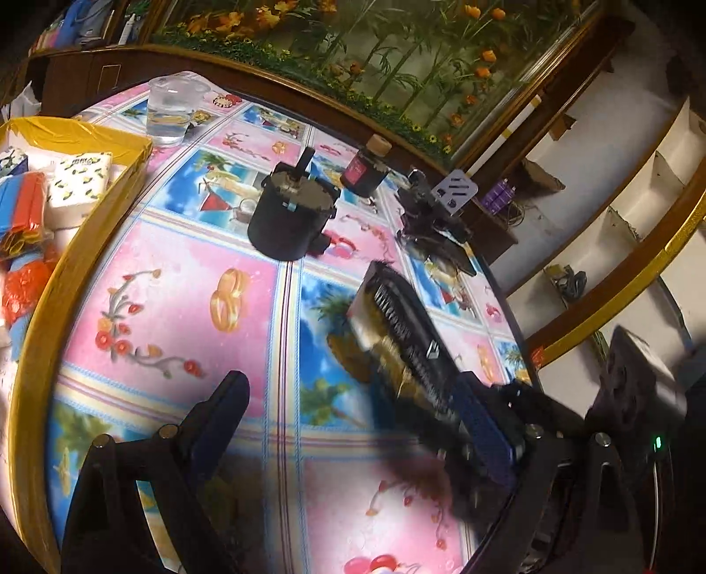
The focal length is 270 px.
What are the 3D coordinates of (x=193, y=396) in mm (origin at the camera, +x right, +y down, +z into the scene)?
(-89, 56, 126)

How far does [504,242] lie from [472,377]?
1.796 metres

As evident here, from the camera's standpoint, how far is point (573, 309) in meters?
0.993

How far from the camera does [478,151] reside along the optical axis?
1255 millimetres

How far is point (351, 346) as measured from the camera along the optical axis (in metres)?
0.217

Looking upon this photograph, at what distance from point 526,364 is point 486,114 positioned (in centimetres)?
144.1

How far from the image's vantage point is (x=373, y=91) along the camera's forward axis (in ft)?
3.460

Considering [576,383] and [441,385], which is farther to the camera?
[576,383]

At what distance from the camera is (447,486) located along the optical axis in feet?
0.577

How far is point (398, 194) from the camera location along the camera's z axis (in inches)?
20.42

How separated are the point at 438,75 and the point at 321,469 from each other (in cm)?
157.1

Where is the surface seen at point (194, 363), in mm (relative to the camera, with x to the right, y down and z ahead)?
(-94, 39, 138)

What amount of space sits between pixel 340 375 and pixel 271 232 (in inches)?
4.86

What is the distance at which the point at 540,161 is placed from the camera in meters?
1.418

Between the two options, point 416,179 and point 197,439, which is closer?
point 197,439

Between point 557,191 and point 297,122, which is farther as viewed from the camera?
point 557,191

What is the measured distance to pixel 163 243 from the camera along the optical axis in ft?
0.554

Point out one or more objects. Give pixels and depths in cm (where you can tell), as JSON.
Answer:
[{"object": "black cylindrical pot", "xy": [287, 221], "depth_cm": 19.7}, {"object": "small dark bottle", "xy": [366, 170], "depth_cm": 37.4}, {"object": "white tissue pack", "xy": [80, 186]}, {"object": "yellow box", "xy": [66, 274]}]
